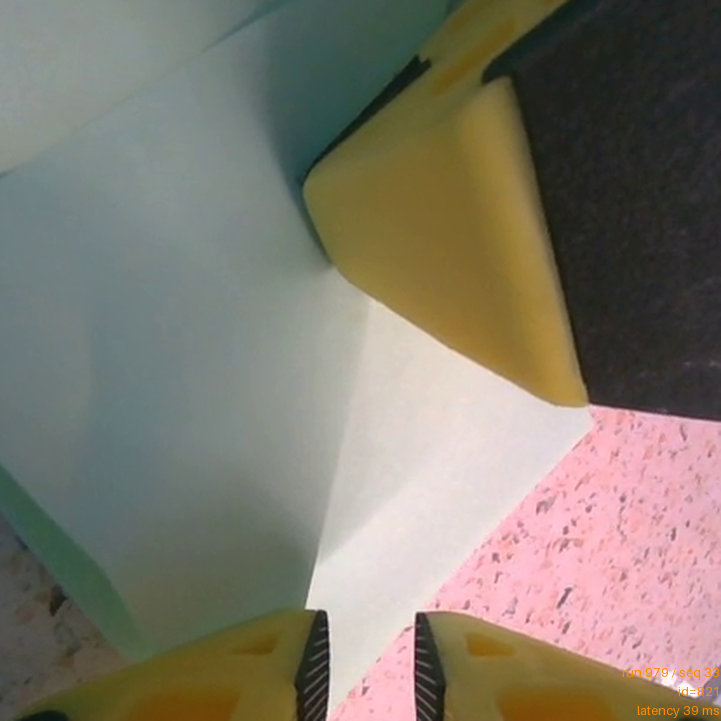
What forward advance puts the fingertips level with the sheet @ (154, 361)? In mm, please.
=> 7 mm.
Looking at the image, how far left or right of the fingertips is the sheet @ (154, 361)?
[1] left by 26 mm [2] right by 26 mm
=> [1] left by 26 mm
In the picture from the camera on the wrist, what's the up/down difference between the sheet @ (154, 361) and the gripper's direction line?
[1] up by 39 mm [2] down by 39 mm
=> [1] up by 39 mm
